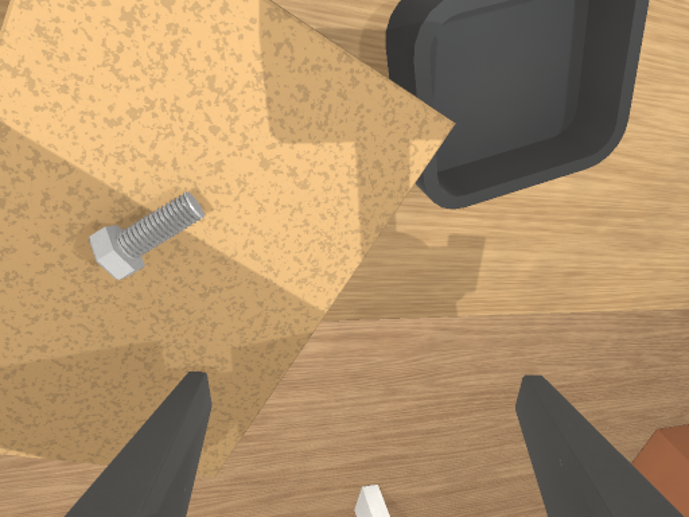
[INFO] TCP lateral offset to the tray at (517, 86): Right by 8 centimeters
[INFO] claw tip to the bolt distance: 7 centimeters
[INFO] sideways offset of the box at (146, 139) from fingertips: Left by 5 centimeters
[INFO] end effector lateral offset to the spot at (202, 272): Left by 5 centimeters
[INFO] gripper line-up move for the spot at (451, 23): Right by 4 centimeters, up by 8 centimeters
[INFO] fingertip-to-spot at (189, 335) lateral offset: Left by 5 centimeters
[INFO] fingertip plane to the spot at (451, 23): 14 centimeters
